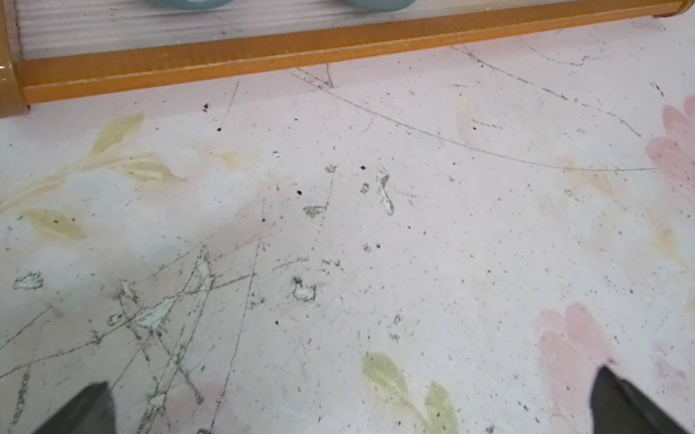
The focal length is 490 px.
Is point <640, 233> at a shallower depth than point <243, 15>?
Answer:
Nope.
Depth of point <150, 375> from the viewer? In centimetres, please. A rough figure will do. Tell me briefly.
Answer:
Depth: 21 centimeters.
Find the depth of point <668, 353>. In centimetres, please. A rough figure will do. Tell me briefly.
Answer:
Somewhere near 29 centimeters.
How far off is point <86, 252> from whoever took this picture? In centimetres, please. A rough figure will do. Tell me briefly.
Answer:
Roughly 22 centimeters.
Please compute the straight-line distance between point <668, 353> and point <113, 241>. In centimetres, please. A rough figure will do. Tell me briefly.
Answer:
Approximately 30 centimeters.
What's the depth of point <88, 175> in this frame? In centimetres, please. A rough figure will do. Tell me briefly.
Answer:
Maybe 23 centimeters.
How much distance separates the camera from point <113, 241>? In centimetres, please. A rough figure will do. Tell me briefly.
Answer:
It's about 22 centimeters away.
